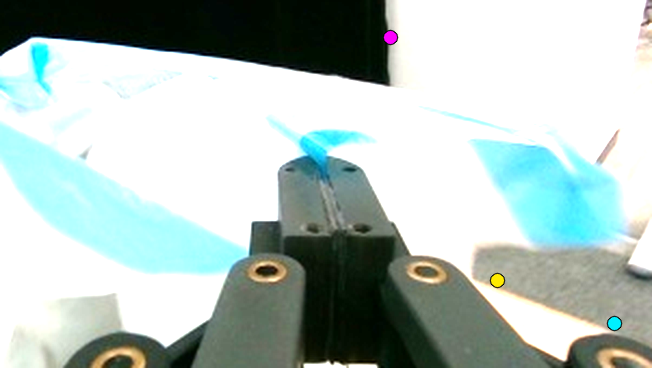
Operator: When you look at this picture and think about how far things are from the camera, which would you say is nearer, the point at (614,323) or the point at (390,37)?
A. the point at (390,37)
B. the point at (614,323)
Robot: B
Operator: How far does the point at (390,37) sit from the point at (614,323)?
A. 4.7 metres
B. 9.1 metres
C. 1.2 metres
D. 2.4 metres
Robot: C
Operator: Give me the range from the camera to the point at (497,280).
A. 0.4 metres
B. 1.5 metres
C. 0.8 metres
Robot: B
